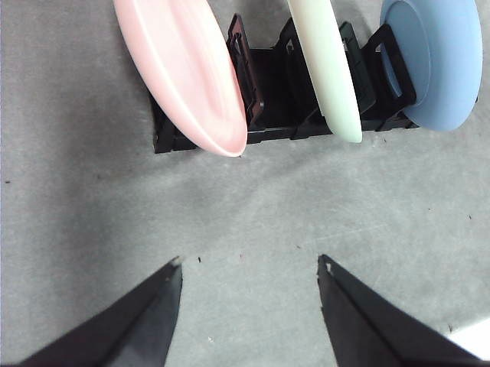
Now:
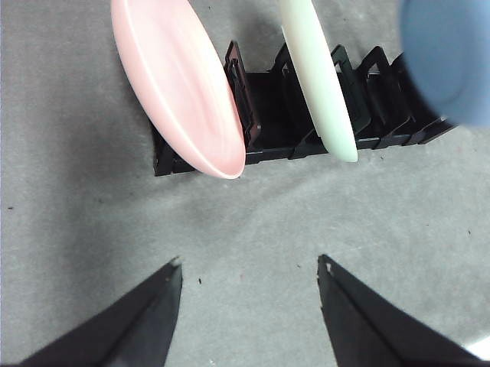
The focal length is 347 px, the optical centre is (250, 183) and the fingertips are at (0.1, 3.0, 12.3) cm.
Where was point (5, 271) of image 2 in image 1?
[3, 245]
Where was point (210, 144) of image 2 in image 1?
[212, 120]
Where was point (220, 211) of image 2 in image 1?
[220, 190]
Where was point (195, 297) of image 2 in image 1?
[194, 275]
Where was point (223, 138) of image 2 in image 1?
[224, 114]
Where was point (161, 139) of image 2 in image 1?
[161, 114]
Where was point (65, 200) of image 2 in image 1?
[63, 176]
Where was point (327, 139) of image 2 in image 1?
[331, 118]
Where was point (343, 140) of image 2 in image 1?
[348, 119]
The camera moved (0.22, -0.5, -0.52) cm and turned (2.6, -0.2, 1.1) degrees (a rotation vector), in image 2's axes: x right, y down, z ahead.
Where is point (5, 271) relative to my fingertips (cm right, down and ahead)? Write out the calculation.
Same point in image 1: (3, 245)
Lens distortion: small
Without the rotation = (3, 245) rotated by (-2.6, 0.2, -1.1) degrees = (4, 266)
Shift in y = 266 - 271 = -5 px, too small to triangulate
Estimated depth ≈ 29.1 cm
Right of the camera = (x - centre x) · depth / focal length = (5 - 250) · 29.1 / 347 = -20.5 cm
Down from the camera = (y - centre y) · depth / focal length = (271 - 183) · 29.1 / 347 = 7.4 cm
From the fingertips = (right, down, depth) - fingertips = (-20.5, 7.4, 29.1) - (0.1, 3.0, 12.3) = (-20.6, 4.4, 16.8) cm
Between the fingers? no
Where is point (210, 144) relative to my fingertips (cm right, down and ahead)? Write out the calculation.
Same point in image 1: (212, 120)
Lens distortion: small
Without the rotation = (212, 120) rotated by (-2.6, 0.2, -1.1) degrees = (212, 137)
Shift in y = 137 - 144 = -7 px, too small to triangulate
Estimated depth ≈ 33.5 cm
Right of the camera = (x - centre x) · depth / focal length = (210 - 250) · 33.5 / 347 = -3.9 cm
Down from the camera = (y - centre y) · depth / focal length = (144 - 183) · 33.5 / 347 = -3.8 cm
From the fingertips = (right, down, depth) - fingertips = (-3.9, -3.8, 33.5) - (0.1, 3.0, 12.3) = (-4.0, -6.8, 21.2) cm
Between the fingers? no
